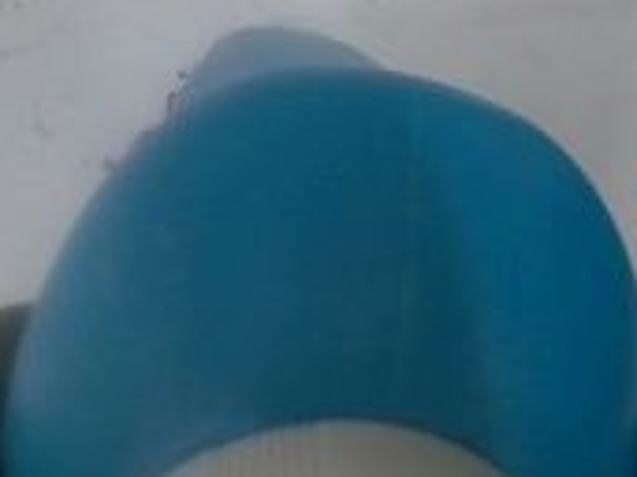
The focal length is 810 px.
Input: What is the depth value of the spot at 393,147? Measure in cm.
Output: About 7.4 cm.
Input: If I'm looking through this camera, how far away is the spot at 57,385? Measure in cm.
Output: It's about 7.2 cm away.
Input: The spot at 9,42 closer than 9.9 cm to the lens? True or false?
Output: False
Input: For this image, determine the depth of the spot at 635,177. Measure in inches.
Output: Maybe 9.3 in.
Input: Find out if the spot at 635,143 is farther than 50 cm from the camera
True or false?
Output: False
